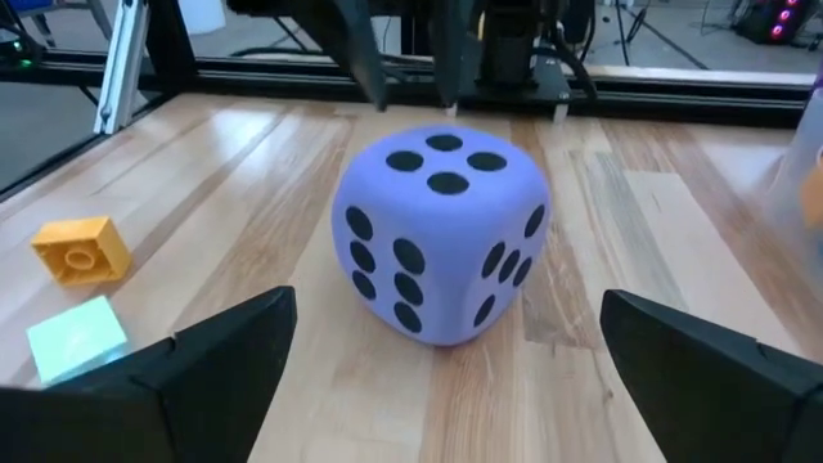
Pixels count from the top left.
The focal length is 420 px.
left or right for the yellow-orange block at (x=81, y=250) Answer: Left
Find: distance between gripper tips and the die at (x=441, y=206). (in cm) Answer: ~5.4 cm
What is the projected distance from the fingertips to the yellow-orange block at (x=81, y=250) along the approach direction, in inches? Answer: ~4.2 in
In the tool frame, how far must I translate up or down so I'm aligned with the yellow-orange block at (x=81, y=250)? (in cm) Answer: 3.0 cm down
